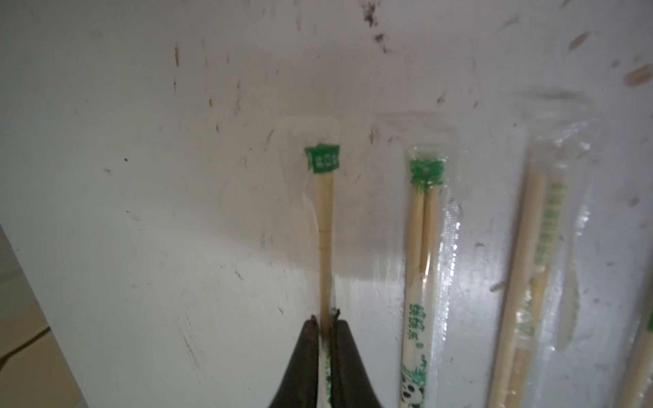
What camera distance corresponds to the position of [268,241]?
120 millimetres

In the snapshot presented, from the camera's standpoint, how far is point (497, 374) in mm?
109

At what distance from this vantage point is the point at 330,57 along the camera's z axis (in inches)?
3.49

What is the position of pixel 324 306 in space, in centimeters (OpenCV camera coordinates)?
(-0.1, 5.1, 12.0)

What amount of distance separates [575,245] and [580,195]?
0.019m

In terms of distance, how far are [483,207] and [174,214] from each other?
155mm

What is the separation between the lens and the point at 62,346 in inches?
8.22

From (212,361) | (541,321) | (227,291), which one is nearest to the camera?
(541,321)

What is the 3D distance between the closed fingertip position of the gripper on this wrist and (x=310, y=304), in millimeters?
31

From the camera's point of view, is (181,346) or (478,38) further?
(181,346)

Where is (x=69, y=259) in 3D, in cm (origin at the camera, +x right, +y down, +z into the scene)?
(-19.1, 4.0, 17.0)

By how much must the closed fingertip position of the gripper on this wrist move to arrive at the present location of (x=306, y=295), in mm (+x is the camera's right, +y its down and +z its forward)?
(-11, -3, 29)

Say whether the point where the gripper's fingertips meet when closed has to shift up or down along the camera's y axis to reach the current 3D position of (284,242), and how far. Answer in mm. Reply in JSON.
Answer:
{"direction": "up", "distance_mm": 31}

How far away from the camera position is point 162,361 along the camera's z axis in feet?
0.580

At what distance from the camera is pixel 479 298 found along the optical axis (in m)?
0.101

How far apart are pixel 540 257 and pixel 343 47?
0.109 meters

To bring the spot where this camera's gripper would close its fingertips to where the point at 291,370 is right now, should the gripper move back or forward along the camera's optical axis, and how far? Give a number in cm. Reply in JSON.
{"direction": "back", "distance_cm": 2.8}

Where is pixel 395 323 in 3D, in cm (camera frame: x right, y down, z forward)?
(3.5, 5.7, 11.5)

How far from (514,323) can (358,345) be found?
73 mm

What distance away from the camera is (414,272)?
0.105 metres

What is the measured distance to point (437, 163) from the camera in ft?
0.294

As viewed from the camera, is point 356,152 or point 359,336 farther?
point 359,336

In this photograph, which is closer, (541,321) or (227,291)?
(541,321)

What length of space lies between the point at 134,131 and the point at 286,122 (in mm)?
88

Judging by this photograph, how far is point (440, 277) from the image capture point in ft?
0.336

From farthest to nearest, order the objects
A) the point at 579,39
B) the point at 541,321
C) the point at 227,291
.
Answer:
the point at 227,291, the point at 541,321, the point at 579,39

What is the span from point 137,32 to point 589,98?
7.09 inches
